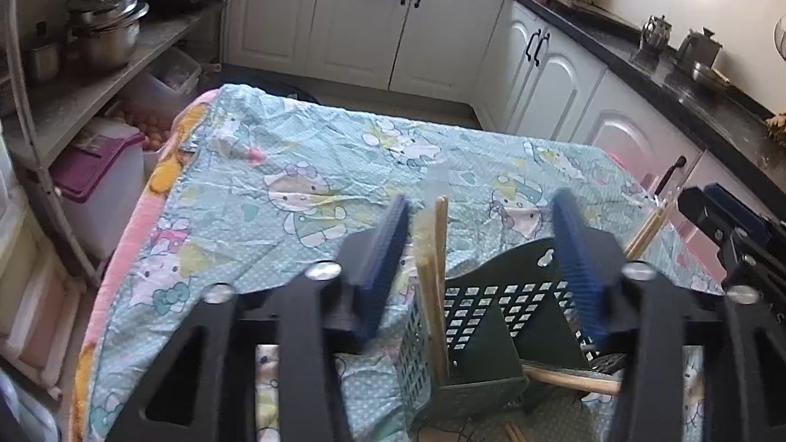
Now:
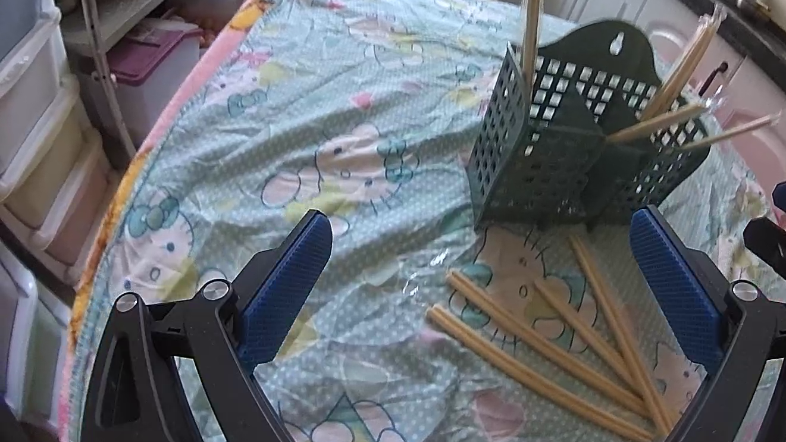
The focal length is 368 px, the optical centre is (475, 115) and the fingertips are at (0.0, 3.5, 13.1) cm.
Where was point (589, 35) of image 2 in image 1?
[511, 257]
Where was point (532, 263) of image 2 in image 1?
out of view
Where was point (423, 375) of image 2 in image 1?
out of view
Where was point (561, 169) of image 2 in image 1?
[483, 396]
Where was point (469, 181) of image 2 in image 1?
[398, 381]
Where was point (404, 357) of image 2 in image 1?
out of view
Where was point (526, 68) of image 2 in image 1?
[433, 320]
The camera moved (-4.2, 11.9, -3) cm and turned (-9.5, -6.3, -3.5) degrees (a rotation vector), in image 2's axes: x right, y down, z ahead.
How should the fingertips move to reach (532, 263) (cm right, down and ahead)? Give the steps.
Match in image 1: out of view, so can't triangulate
Estimated depth ≈ 26.5 cm
Right of the camera ≈ 4.4 cm
Down from the camera ≈ 11.4 cm
From the fingertips = (right, down, depth) - fingertips = (4.4, 11.4, 26.5) - (0.0, 3.5, 13.1) = (4.4, 7.9, 13.4) cm
Would the fingertips close on that exact spot? no
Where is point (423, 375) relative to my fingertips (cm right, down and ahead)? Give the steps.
Match in image 1: out of view, so can't triangulate
Estimated depth ≈ 17.7 cm
Right of the camera ≈ -3.1 cm
Down from the camera ≈ 15.5 cm
From the fingertips = (right, down, depth) - fingertips = (-3.1, 15.5, 17.7) - (0.0, 3.5, 13.1) = (-3.1, 12.0, 4.6) cm
Would the fingertips close on that exact spot? no
